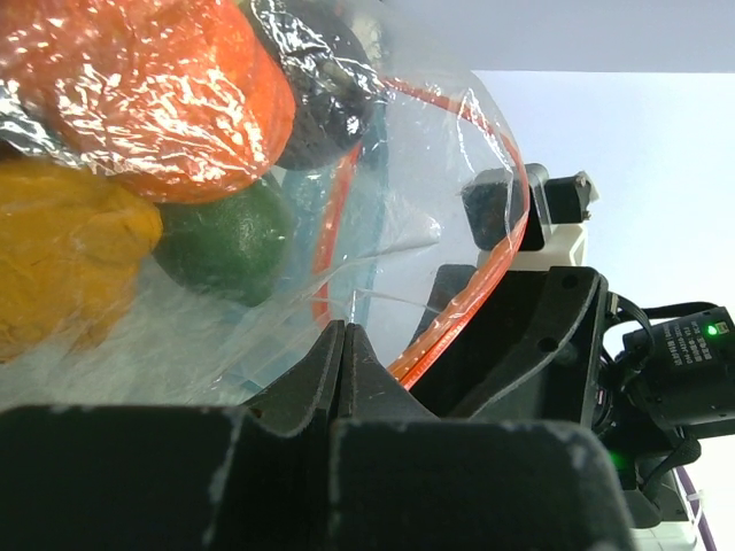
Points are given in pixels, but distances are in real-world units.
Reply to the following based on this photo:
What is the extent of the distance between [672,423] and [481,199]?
15.9 cm

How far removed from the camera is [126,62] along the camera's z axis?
0.528 feet

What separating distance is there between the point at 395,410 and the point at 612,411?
230mm

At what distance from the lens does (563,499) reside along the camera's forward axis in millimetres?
29

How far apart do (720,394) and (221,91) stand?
0.28 metres

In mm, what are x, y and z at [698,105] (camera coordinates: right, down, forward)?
(578, -301, 771)

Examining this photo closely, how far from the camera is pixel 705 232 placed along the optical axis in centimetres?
74.9

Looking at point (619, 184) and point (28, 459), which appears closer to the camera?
point (28, 459)

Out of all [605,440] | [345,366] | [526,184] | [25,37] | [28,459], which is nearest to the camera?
[28,459]

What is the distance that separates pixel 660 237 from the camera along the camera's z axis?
2.509 feet

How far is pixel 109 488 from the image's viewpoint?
3.0 cm

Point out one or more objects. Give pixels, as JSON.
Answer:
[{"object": "zipper", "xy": [482, 276]}]

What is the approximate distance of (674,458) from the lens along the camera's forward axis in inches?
9.84

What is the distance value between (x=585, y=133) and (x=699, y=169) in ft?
0.64

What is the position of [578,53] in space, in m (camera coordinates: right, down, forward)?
(0.371, -0.393, 0.776)

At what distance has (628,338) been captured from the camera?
0.832 feet

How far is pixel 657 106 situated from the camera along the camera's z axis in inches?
30.95

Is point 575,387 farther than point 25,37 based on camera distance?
Yes
